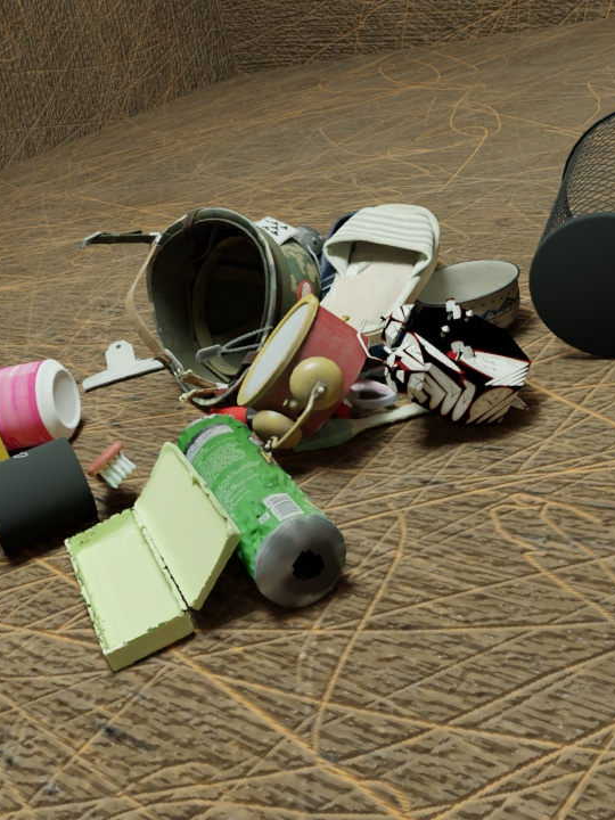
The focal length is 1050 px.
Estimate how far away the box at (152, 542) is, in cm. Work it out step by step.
Edges: (100, 650), (233, 520)
True size across the view ≈ 14.4 cm
Apparent size = sqrt((233 - 100)^2 + (650 - 520)^2) = 186 px
Distance from the camera = focal length * true size / apparent size = 1050 * 14.4 / 186 = 81.3 cm
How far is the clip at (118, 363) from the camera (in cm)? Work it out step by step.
Edges: (82, 387), (162, 363)
True size across the view ≈ 10.1 cm
Apparent size = sqrt((162 - 82)^2 + (387 - 363)^2) = 84 px
Distance from the camera = focal length * true size / apparent size = 1050 * 10.1 / 84 = 126.2 cm
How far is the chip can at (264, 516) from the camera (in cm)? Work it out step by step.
Edges: (211, 414), (321, 599)
True size across the view ≈ 16.8 cm
Apparent size = sqrt((321 - 211)^2 + (599 - 414)^2) = 215 px
Distance from the camera = focal length * true size / apparent size = 1050 * 16.8 / 215 = 82.0 cm
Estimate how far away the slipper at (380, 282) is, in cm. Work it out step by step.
Edges: (377, 205), (377, 342)
True size across the view ≈ 14.1 cm
Apparent size = 342 - 205 = 137 px
Distance from the camera = focal length * true size / apparent size = 1050 * 14.1 / 137 = 108.1 cm
